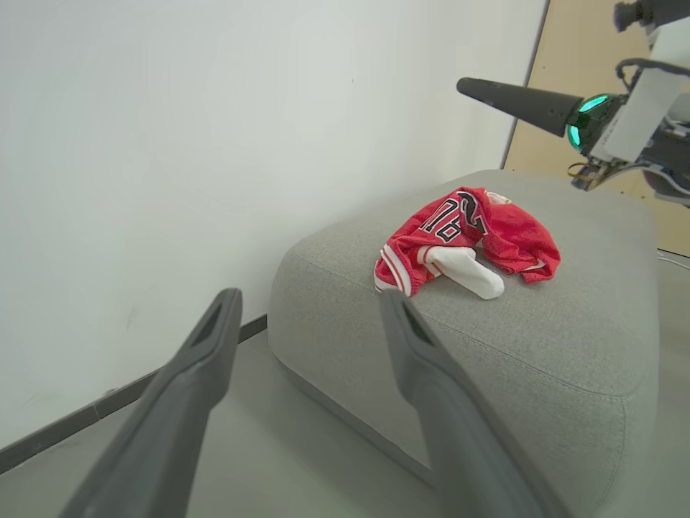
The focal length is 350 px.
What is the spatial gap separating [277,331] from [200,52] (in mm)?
495

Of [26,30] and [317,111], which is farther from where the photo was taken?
[317,111]

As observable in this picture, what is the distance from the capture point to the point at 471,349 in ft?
1.418

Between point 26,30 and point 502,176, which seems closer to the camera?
point 26,30

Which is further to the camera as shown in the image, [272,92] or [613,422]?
[272,92]

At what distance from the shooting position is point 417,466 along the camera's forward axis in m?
0.539

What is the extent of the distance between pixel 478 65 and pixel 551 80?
590 millimetres

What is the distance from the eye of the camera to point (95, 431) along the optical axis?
60.5 cm

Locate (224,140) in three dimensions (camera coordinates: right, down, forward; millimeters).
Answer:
(-225, -221, 645)

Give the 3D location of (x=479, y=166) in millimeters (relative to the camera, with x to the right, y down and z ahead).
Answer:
(614, -423, 1669)

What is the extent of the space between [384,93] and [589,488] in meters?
0.914

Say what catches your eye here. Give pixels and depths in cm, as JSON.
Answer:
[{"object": "seat", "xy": [540, 339], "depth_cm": 41.8}, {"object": "jersey", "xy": [468, 229], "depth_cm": 52.1}]

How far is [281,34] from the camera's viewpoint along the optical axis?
659mm

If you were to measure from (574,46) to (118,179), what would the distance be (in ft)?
6.104

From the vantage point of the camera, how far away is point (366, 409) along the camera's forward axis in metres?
0.545

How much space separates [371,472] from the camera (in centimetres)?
60.7

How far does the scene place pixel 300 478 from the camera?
58.2 cm

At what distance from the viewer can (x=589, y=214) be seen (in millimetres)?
833
